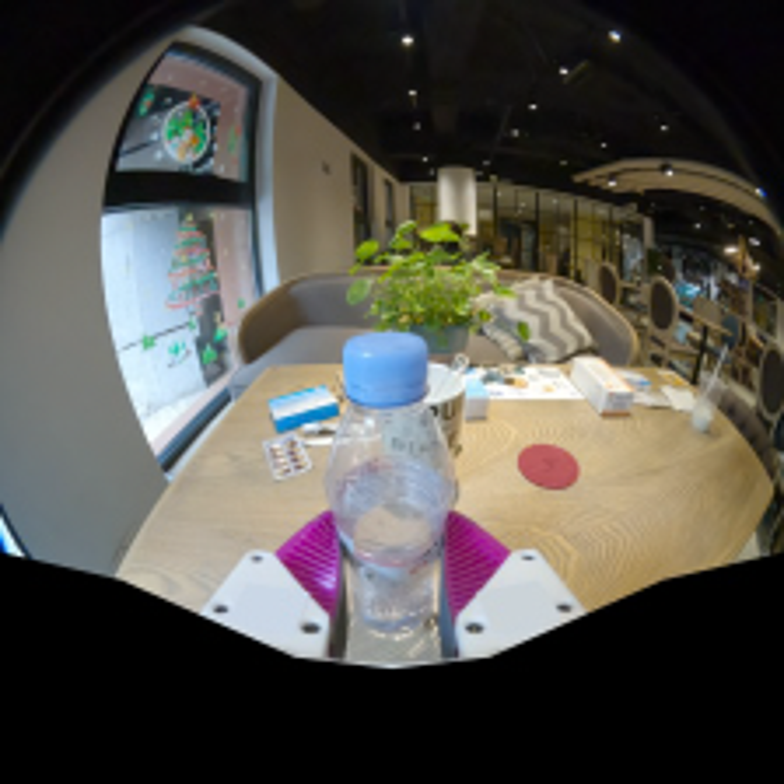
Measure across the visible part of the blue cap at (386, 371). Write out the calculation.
True size ≈ 2.5 cm
Endpoints: (344, 371), (425, 371)
Size in the image = 425 − 344 = 81 px
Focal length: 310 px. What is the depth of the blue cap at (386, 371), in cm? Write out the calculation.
Depth = focal length × true size / size in the image = 310 × 2.5 / 81 = 9.6 cm
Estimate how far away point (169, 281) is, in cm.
92.2
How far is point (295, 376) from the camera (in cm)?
63.7
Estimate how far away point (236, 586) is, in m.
0.071
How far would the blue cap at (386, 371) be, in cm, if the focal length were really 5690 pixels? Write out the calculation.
Depth = focal length × true size / size in the image = 5690 × 2.5 / 81 = 175.6 cm
